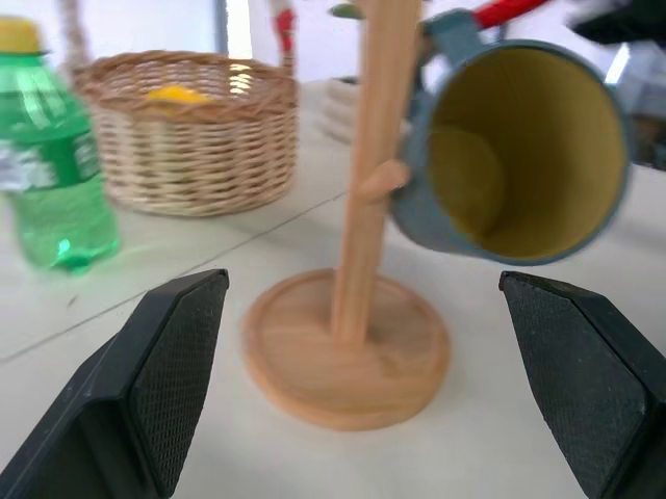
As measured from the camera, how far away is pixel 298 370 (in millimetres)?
231

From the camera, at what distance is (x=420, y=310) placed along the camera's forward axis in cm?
27.1

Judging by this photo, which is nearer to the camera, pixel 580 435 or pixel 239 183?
pixel 580 435

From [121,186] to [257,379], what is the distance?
0.758 ft

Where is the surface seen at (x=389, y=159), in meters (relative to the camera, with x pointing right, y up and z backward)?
(0.024, 0.039, -0.176)

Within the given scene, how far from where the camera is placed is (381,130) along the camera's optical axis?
0.563 ft

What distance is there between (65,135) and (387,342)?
0.239m

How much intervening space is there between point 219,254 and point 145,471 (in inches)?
11.14

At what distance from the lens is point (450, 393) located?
23.5cm

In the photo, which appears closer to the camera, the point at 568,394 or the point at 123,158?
the point at 568,394

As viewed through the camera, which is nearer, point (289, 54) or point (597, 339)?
point (597, 339)

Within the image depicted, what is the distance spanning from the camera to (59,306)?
28.6 centimetres

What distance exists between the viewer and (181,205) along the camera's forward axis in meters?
0.356

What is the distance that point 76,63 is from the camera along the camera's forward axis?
1.166 feet

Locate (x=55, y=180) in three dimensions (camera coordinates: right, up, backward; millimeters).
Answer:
(-179, 46, -262)

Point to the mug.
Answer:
(520,155)

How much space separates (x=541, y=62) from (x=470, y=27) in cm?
3.0

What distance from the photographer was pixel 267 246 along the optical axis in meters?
0.349
